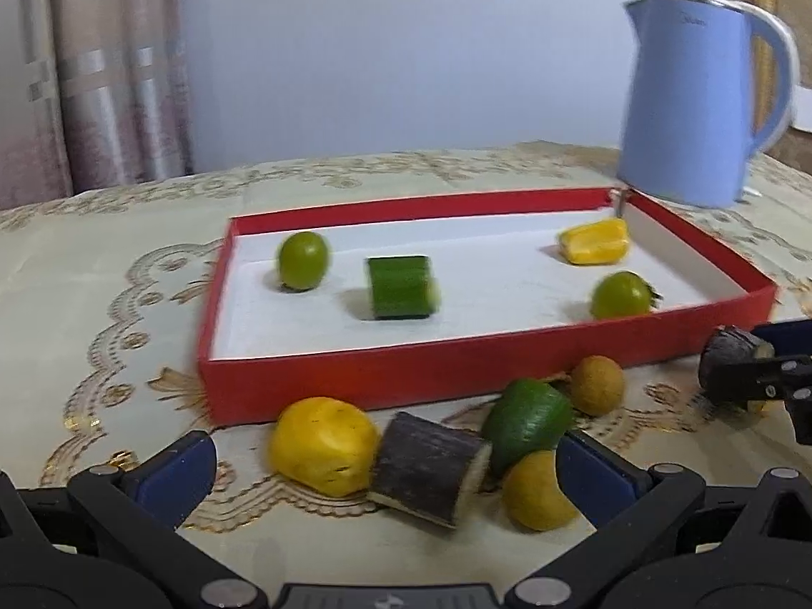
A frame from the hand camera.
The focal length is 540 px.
1. If the blue kettle were slid straight up to the top edge of the photo, would it still be in the left half? Format: JSON
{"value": "no"}
2. From the camera's angle, does the blue kettle head right if it's pushed at the green tomato at pixel (x=303, y=259)? Format: JSON
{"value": "no"}
3. Does the blue kettle miss out on being the less distant of it and the tan round fruit at pixel (x=597, y=384) from the lens? Format: JSON
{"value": "yes"}
4. If an outpainting tool extended the scene outward past the yellow chunk, away from the tan round fruit at pixel (x=597, y=384), which border would grow, left or right? Format: JSON
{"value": "left"}
5. To move the round yellow fruit at pixel (x=539, y=494) to the centre of the picture, should it be slid right or left? Format: JSON
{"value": "left"}
6. If a crop mistakenly cut the round yellow fruit at pixel (x=539, y=494) out of the photo, which half was kept, right or left? Format: JSON
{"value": "left"}
